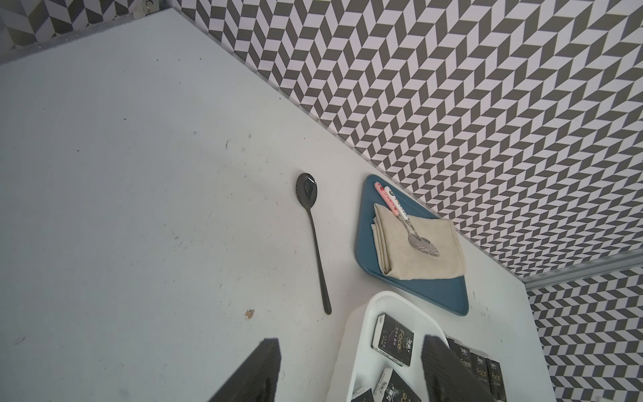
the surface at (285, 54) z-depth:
421 millimetres
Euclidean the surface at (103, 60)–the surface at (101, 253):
251 millimetres
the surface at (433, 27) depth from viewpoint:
358 millimetres
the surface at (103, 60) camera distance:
298 millimetres
